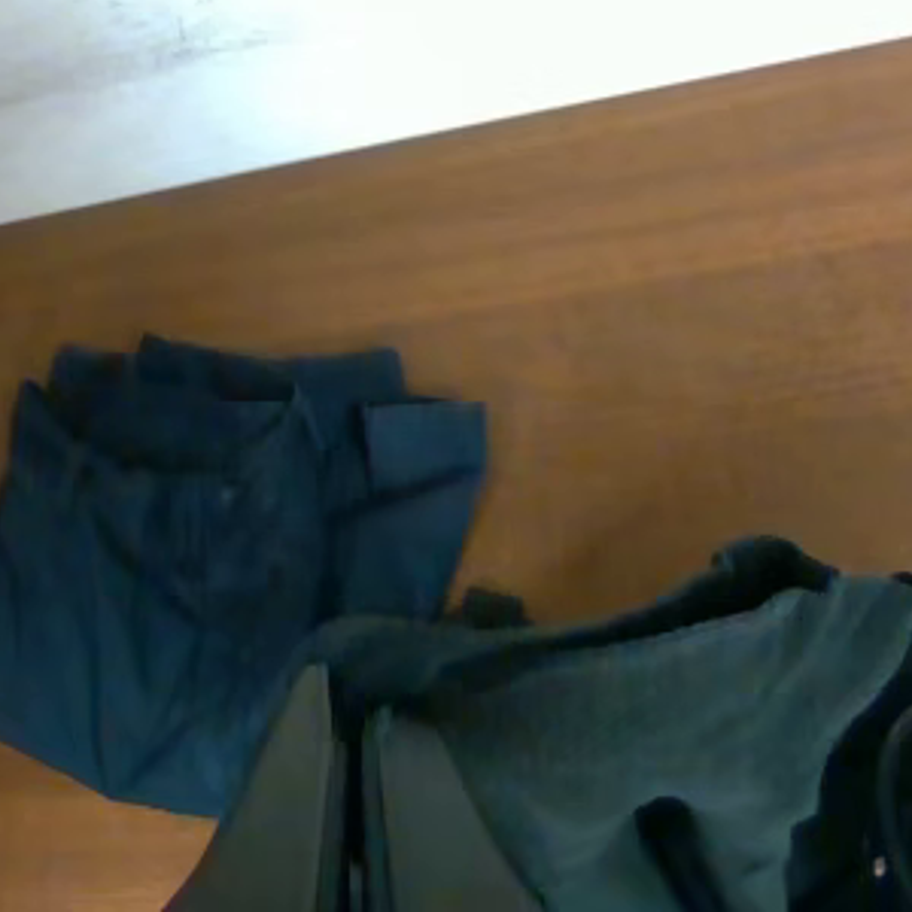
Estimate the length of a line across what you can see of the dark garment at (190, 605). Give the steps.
Real size ≈ 25.6 cm
Edge pixels: (118, 798), (282, 363)
Size in the image = sqrt((282 - 118)^2 + (798 - 363)^2) = 465 px
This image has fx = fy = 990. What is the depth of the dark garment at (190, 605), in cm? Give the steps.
Distance from the camera = focal length * real size / size in the image = 990 * 25.6 / 465 = 54.5 cm
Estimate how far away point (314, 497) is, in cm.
54.3
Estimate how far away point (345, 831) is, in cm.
7.0
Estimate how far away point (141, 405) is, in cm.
59.9
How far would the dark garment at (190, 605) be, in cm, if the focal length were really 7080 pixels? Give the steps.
Distance from the camera = focal length * real size / size in the image = 7080 * 25.6 / 465 = 389.8 cm
